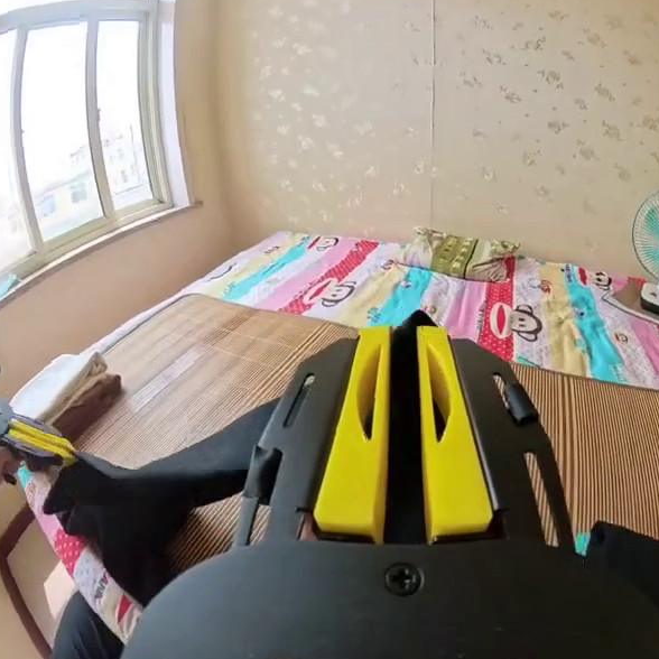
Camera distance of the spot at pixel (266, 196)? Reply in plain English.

From where the picture was taken, the spot at pixel (266, 196) is about 68.5 in away.

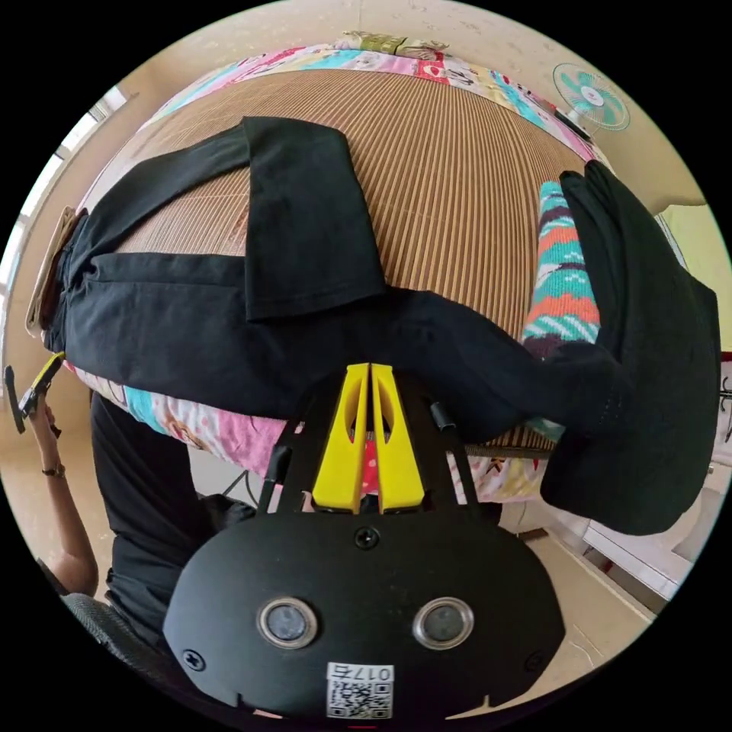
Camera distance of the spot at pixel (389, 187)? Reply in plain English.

From where the picture was taken, the spot at pixel (389, 187) is about 7.0 in away.

